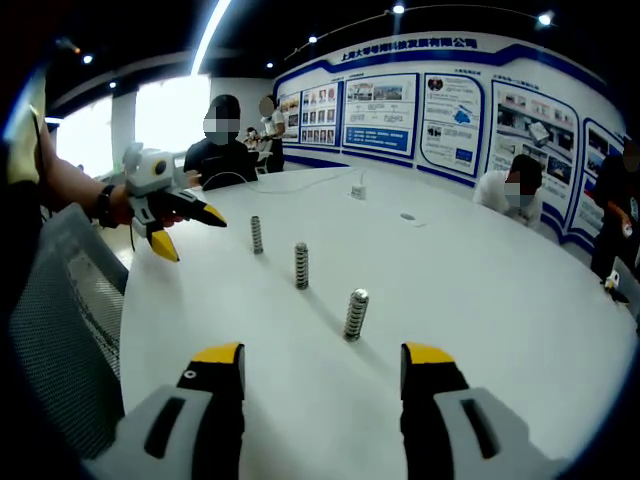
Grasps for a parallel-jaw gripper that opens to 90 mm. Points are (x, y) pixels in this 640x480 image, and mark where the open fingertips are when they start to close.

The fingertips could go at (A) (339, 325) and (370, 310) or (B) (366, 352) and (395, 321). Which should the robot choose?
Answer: A

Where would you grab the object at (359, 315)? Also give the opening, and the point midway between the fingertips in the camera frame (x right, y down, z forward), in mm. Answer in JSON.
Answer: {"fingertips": [[344, 304], [367, 333]], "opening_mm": 39, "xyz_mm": [28, 64, 179]}

